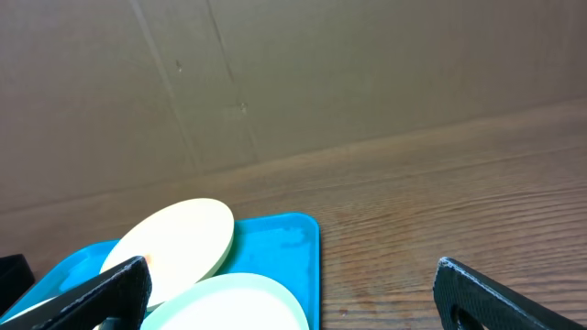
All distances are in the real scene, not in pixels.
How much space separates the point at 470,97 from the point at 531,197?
10.99 inches

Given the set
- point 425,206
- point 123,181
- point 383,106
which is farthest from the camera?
point 123,181

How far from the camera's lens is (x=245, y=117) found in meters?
0.623

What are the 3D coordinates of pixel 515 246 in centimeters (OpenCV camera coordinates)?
(22.6, 8.3, 29.6)

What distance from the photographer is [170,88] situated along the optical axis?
61.0 centimetres

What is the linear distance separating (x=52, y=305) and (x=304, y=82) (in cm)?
55.8

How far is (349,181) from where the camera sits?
489mm

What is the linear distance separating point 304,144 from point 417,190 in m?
0.273

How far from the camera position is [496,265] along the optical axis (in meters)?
0.283

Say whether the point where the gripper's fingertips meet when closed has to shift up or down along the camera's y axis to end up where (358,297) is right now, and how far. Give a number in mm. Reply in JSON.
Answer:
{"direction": "down", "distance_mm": 97}

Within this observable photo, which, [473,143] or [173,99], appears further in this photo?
[173,99]

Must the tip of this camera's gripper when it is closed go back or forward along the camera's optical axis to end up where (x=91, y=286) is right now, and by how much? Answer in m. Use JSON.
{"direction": "back", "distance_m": 0.024}

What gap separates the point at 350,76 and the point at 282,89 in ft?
0.439

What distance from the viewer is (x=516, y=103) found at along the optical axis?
56.3cm

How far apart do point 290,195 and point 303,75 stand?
0.239 meters

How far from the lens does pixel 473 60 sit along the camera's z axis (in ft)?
1.762

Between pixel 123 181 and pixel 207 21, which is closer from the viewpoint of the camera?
pixel 207 21

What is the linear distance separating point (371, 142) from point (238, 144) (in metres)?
0.279

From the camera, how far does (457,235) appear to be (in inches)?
12.96

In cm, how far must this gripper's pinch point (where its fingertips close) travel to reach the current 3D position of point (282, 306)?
21.8

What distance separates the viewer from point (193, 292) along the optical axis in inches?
12.65

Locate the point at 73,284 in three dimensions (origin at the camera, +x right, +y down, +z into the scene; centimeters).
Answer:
(-31.3, 17.5, 42.5)

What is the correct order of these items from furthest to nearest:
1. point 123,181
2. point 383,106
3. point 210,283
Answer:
point 123,181, point 383,106, point 210,283

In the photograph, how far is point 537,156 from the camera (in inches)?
16.51

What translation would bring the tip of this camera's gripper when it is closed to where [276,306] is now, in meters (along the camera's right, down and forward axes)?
(-0.014, 0.106, 0.197)

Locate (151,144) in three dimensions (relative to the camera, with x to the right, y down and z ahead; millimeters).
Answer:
(-314, -44, 669)

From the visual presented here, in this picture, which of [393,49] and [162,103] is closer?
[393,49]
